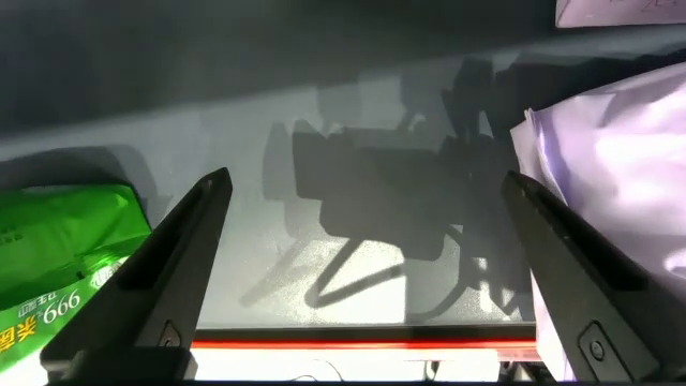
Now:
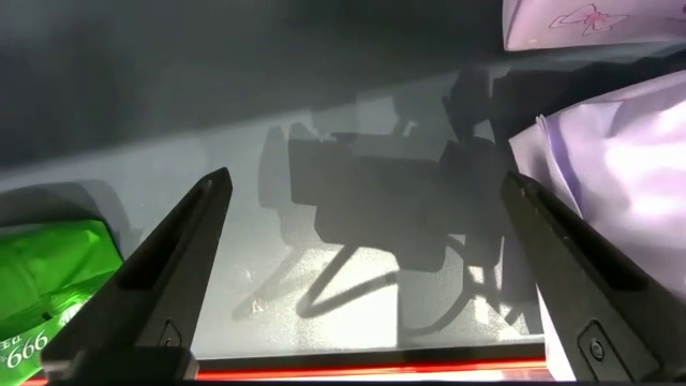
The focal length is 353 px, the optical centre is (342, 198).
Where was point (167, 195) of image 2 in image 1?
[196, 164]
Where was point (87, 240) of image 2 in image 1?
[117, 204]
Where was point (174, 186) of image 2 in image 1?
[203, 155]
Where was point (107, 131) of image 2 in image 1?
[137, 98]
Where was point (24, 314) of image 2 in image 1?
[60, 271]
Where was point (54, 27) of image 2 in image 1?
out of view
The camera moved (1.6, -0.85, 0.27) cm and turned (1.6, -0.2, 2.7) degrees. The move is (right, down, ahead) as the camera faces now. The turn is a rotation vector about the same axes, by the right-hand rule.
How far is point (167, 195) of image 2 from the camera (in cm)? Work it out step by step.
Same point in image 1: (196, 164)
Lens distortion: small
With the camera's turn undone = (196, 164) rotated by (-1.6, 0.2, -2.7) degrees = (197, 181)
Parallax in x = 197 − 167 = 30 px
Pixels from centre = 197 − 342 = -145 px
Depth = (focal length × move right − pixels from centre × move ahead) ÷ parallax = (353 × 1.6 − (-145) × 0.27) ÷ 30 = (564.8 − (-39.15)) ÷ 30 = 603.95 ÷ 30 = 20.1 cm
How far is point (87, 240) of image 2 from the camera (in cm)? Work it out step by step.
Same point in image 1: (117, 204)
Lens distortion: small
With the camera's turn undone = (117, 204) rotated by (-1.6, 0.2, -2.7) degrees = (119, 224)
Parallax in x = 119 − 87 = 32 px
Pixels from centre = 119 − 342 = -223 px
Depth = (focal length × move right − pixels from centre × move ahead) ÷ parallax = (353 × 1.6 − (-223) × 0.27) ÷ 32 = (564.8 − (-60.21)) ÷ 32 = 625.01 ÷ 32 = 19.5 cm
